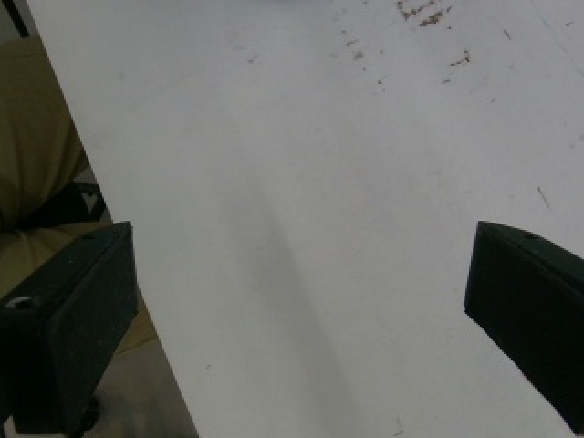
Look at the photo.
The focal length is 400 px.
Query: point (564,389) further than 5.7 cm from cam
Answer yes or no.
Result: yes
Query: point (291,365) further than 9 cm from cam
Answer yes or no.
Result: yes
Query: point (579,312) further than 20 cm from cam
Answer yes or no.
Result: no
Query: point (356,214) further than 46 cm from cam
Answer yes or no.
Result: no
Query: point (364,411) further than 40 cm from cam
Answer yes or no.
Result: no
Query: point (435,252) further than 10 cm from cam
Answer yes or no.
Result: yes
